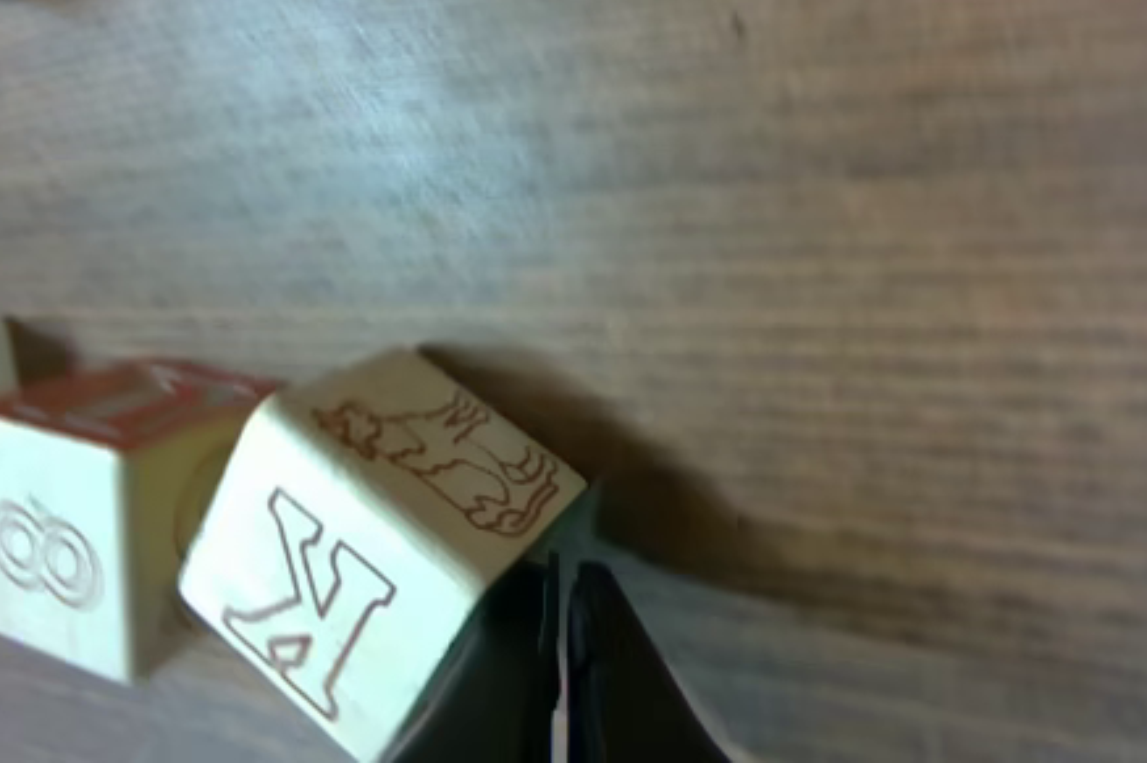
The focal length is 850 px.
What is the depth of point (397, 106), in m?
0.108
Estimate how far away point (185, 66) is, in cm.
12.0
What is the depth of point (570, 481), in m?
0.100
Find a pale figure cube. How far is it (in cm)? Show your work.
Position in the image: (392, 496)
Endpoints: (255, 668), (464, 392)
Span in the image = sqrt((464 - 255)**2 + (668 - 392)**2) = 346 px
Actual span ~ 3.7 cm
Depth = focal length * actual span / span in the image = 850 * 3.7 / 346 = 9.1 cm
